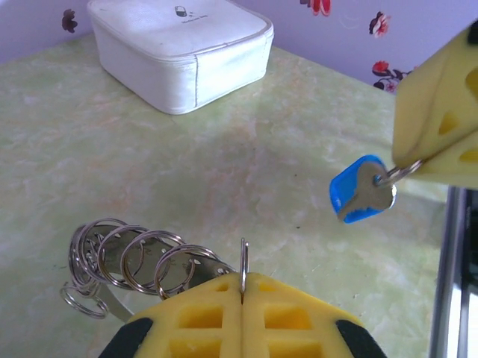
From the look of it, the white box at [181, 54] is 398mm from the camera.
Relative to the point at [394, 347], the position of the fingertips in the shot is higher.
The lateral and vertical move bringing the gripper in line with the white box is 86mm left and 27mm up.
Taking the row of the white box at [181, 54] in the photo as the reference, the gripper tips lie below it.
